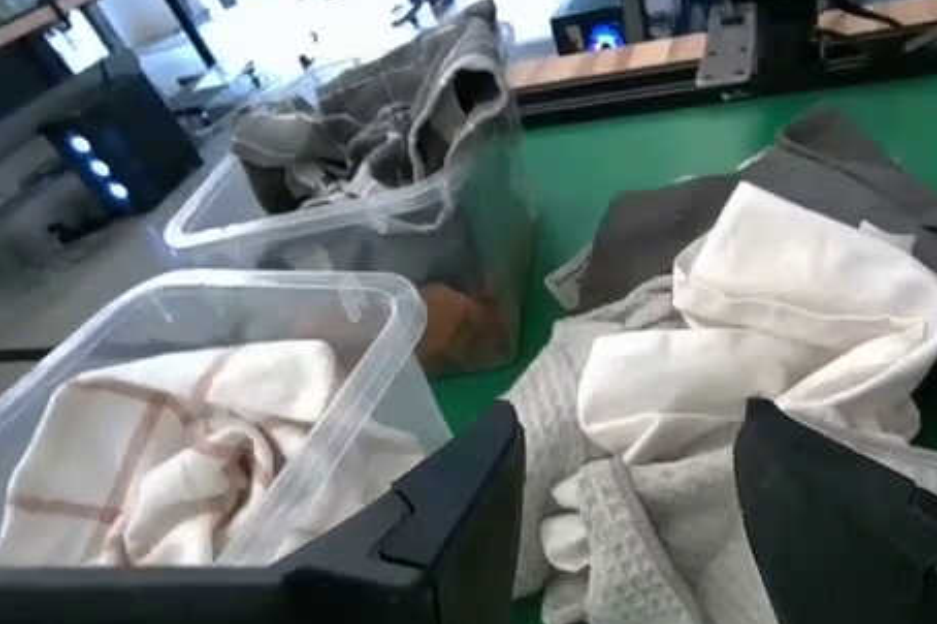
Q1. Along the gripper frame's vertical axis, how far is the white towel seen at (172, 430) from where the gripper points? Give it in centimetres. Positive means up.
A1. -9.4

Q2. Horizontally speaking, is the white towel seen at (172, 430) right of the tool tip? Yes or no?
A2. no

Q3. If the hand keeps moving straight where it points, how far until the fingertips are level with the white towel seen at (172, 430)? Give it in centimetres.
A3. 16.7

